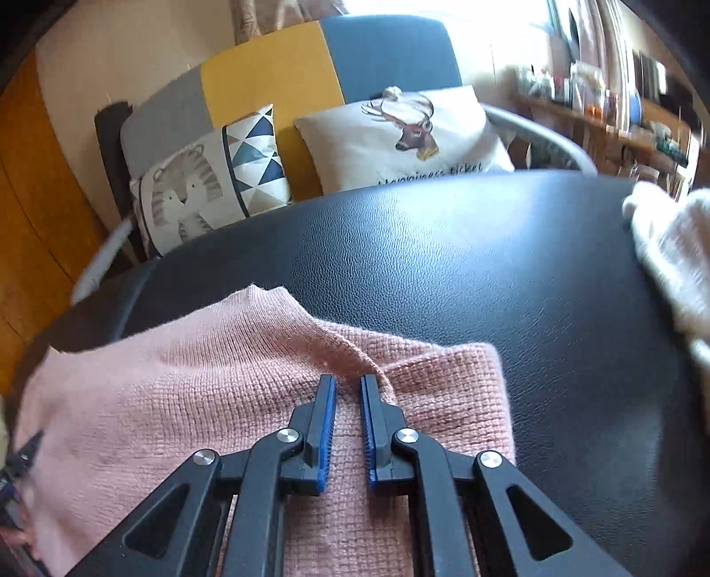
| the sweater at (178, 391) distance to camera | 5.1 inches |
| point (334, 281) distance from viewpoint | 7.9 inches |
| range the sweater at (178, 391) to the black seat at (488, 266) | 8.5 inches |
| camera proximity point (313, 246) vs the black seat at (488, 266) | The black seat at (488, 266) |
